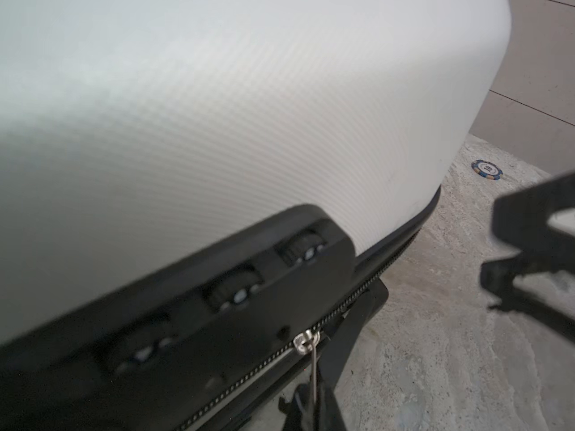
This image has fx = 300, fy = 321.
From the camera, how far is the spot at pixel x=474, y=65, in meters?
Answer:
0.096 m
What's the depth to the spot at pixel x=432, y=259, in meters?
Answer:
0.280 m
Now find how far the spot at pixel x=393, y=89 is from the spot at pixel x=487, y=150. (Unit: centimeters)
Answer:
45.9 cm
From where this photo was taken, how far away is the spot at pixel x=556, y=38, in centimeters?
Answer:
40.0 cm
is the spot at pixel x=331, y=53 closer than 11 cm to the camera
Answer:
yes
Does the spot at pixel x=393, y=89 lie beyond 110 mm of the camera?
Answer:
no
